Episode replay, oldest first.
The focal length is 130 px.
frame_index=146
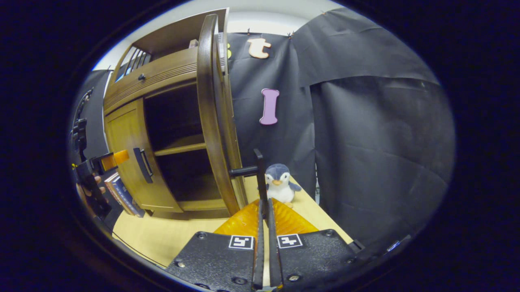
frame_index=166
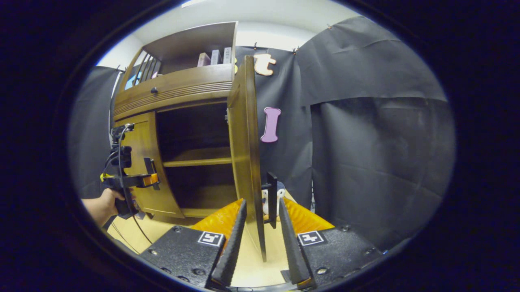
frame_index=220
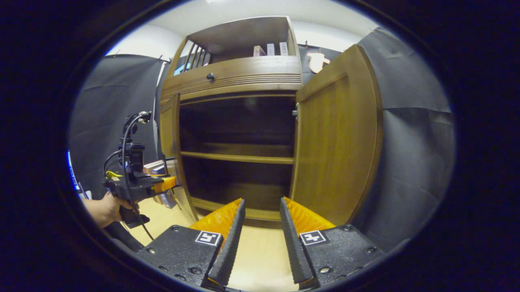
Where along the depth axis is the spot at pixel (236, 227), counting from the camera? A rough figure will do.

Roughly 8 cm

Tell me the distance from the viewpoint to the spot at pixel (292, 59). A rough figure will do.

Roughly 19 cm

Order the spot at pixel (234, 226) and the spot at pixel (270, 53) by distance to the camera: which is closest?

The spot at pixel (234, 226)

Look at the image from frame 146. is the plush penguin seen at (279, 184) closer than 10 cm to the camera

No

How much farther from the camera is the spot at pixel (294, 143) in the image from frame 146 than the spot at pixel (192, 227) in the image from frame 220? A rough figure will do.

55 cm

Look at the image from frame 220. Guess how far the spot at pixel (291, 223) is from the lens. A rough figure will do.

Roughly 8 cm

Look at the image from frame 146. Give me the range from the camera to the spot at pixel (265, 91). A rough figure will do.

Roughly 55 cm

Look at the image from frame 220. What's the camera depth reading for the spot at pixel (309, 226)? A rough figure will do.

Roughly 8 cm

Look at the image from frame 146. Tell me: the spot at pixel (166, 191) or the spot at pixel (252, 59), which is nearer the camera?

The spot at pixel (166, 191)

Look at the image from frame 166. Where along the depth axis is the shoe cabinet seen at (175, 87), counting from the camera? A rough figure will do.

Roughly 18 cm

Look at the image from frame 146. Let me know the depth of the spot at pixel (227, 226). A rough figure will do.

Roughly 8 cm

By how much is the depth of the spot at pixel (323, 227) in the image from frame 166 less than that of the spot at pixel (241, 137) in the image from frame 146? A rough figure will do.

51 cm

